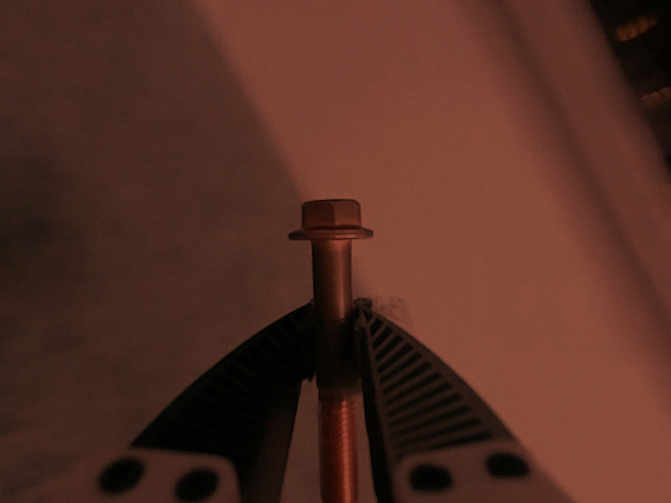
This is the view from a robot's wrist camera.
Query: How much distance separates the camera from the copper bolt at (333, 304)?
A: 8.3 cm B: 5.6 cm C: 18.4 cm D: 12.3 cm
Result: D: 12.3 cm
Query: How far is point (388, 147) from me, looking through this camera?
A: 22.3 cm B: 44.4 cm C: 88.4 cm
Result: B: 44.4 cm
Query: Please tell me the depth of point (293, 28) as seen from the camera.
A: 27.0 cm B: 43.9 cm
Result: B: 43.9 cm
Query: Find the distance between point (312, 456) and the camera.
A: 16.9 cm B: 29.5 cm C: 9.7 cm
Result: B: 29.5 cm
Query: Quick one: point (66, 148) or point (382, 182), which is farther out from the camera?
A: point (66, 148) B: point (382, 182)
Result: B: point (382, 182)
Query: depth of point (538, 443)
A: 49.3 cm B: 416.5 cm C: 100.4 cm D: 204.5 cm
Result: A: 49.3 cm
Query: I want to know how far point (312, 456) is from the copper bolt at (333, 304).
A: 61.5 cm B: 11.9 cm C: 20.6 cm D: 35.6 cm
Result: C: 20.6 cm
